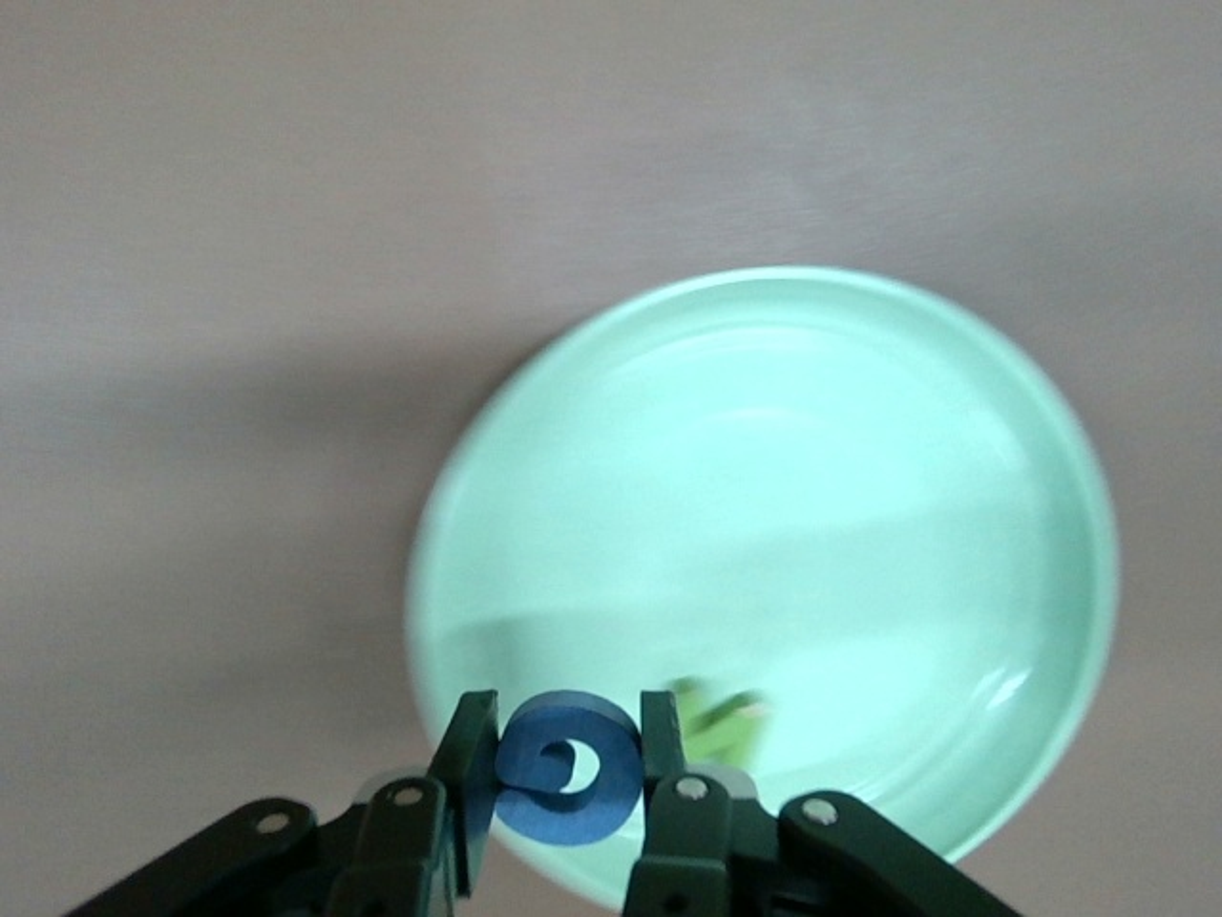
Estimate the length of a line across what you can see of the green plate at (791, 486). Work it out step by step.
Physical span ≈ 19.3 cm
Edges: (451, 460), (1111, 613)
Apparent span = sqrt((1111 - 451)^2 + (613 - 460)^2) = 678 px
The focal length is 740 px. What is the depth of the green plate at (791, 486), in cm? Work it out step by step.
Distance = focal length * physical span / apparent span = 740 * 19.3 / 678 = 21.1 cm
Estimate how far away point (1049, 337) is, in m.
0.221
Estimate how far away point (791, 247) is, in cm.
21.2
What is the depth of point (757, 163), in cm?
20.7
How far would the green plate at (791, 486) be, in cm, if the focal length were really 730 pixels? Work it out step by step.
Distance = focal length * physical span / apparent span = 730 * 19.3 / 678 = 20.8 cm
